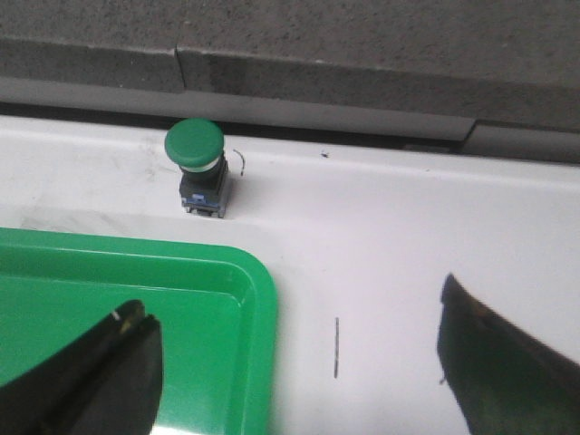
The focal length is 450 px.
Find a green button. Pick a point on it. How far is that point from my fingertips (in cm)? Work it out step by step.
Where the fingertips would meet: at (298, 329), depth ≈ 11.7 cm
Green button: at (194, 140), depth ≈ 28.3 cm
Ahead = object depth - fingertip depth = 28.3 - 11.7 = 16.6 cm
Right of the fingertips ≈ -6.2 cm
Down from the fingertips ≈ -7.4 cm
Distance = √(ahead² + right² + down²) = √(16.6² + (-6.2)² + (-7.4)²) = 19.2 cm
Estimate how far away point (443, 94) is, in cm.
31.0
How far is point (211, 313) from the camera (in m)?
0.301
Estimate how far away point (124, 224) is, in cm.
33.2
